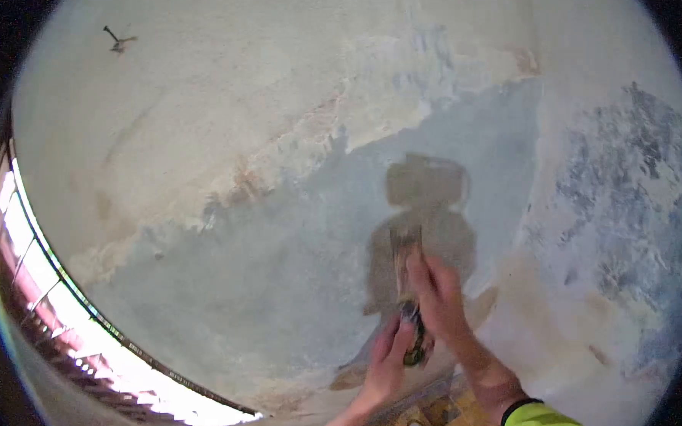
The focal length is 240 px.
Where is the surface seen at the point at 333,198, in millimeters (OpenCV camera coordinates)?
(-9, -18, 277)

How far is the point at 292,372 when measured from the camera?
437mm

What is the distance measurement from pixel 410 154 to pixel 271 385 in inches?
23.22

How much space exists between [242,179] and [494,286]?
0.75 m

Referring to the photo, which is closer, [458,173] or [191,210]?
[191,210]

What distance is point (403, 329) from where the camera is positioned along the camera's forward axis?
257 mm

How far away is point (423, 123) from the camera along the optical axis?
0.27m

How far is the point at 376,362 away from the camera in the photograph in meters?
0.25

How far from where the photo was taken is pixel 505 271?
1.938 feet

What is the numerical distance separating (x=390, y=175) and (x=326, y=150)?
93mm

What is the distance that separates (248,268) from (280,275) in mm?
45

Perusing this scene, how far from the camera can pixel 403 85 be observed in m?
0.24

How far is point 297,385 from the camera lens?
48.4cm

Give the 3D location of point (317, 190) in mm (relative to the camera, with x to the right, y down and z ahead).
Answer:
(-27, -26, 265)

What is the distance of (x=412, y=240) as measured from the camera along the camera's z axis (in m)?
0.26

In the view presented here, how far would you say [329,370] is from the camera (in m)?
0.50

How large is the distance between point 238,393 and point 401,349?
49.7 cm

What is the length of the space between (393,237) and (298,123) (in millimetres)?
167

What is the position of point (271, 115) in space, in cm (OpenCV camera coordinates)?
(-6.8, -9.5, 20.7)

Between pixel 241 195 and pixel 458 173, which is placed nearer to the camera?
pixel 241 195
